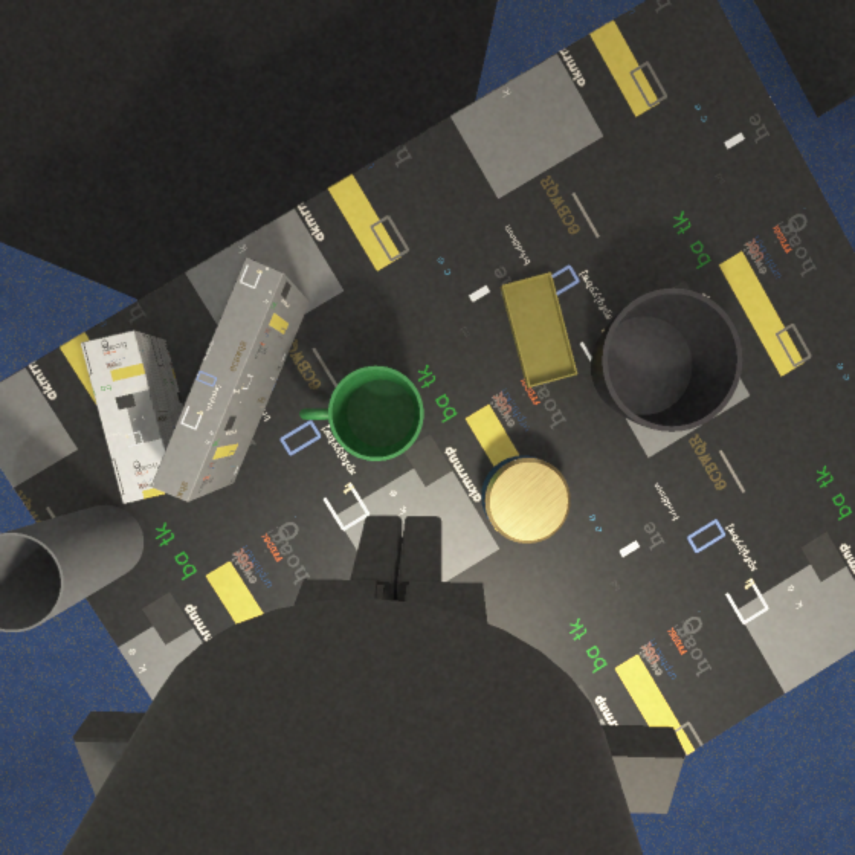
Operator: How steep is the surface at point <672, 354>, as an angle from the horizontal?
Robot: 0°
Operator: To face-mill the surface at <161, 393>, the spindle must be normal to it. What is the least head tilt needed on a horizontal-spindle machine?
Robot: 0°
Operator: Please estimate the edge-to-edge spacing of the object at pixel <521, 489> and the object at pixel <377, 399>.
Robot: 88 millimeters
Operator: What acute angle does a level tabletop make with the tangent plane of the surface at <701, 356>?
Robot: 77°
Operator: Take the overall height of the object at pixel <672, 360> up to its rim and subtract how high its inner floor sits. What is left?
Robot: 56 millimeters
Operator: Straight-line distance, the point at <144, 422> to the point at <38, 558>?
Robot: 167 millimeters
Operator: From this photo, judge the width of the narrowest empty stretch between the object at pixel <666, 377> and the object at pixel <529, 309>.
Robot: 14 millimeters
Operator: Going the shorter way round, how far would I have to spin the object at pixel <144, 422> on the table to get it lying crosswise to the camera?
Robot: 77°
